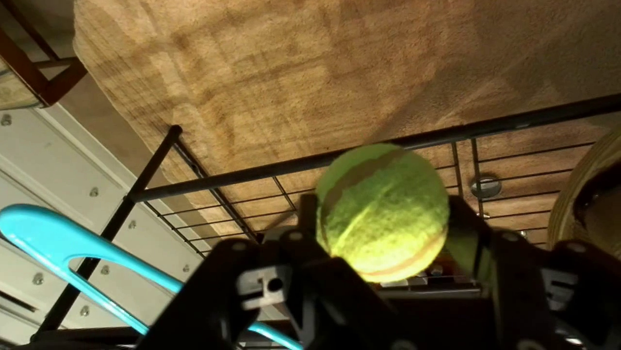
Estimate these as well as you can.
[request] how far away is the bottom shelf @ 271,170 from the camera in this shot
[reply] roughly 38.1 centimeters
[request] How far from the camera would you say the spot at 461,262 is?
[reply] roughly 14.2 centimeters
[request] If I drew a straight line from the spot at 168,64 to the bottom shelf @ 271,170, how long would it be?
[reply] roughly 22.0 centimeters
[request] Tell me the depth offset from the spot at 21,303 to the spot at 99,228.
[reply] roughly 37.8 centimeters
